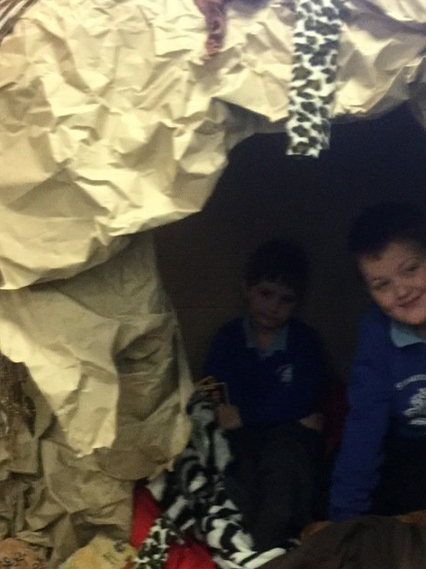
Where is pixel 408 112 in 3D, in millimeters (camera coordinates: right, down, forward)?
(404, -354, 1815)

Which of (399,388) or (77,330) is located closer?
(77,330)

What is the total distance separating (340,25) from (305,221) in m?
0.87

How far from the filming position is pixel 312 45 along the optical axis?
3.70 feet

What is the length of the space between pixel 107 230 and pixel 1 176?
0.18 m

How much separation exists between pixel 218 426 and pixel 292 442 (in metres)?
0.15

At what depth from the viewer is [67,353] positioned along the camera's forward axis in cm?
120

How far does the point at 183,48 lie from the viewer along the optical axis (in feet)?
3.82

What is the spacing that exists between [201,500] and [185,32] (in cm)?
80

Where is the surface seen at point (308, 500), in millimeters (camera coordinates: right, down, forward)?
(180, 409, 1620)

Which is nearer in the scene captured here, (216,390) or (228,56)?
(228,56)

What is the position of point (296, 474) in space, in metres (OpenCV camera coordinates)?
(0.16, 0.36, 1.63)

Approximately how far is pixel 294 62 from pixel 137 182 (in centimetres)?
25

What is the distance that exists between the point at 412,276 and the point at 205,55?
0.55 metres

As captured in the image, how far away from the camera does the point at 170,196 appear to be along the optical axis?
1.16 m

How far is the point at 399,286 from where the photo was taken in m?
1.48

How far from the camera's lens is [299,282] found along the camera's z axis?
5.86 feet

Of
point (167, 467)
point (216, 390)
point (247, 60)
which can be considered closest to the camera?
point (247, 60)

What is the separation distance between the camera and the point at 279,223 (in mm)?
1987

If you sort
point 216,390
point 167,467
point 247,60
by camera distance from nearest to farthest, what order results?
point 247,60
point 167,467
point 216,390

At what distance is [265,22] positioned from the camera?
1164 millimetres

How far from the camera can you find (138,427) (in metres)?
1.39
